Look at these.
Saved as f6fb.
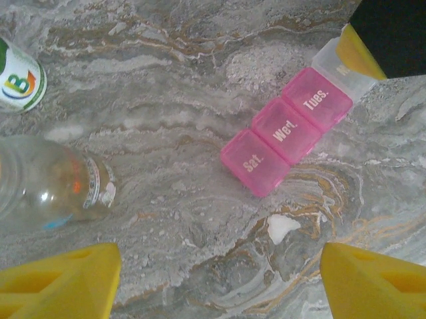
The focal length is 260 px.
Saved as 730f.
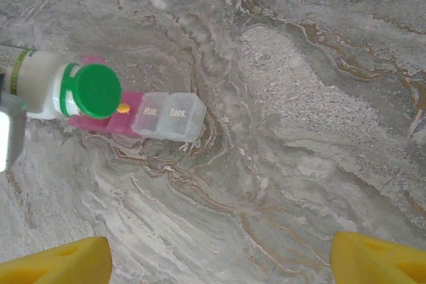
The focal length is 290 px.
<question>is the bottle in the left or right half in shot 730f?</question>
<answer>Left</answer>
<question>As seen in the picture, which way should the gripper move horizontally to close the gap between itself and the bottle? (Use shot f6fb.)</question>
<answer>Left</answer>
